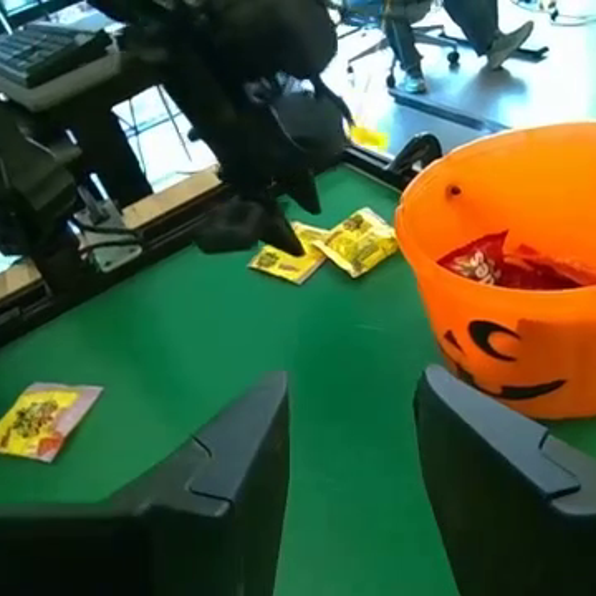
breadth of the yellow packet at pixel (358, 242)	66 mm
3D distance between the yellow packet at pixel (358, 242) and the orange pumpkin-face bucket at pixel (575, 184)	218 mm
the yellow packet at pixel (358, 242) vs the orange pumpkin-face bucket farther	the yellow packet
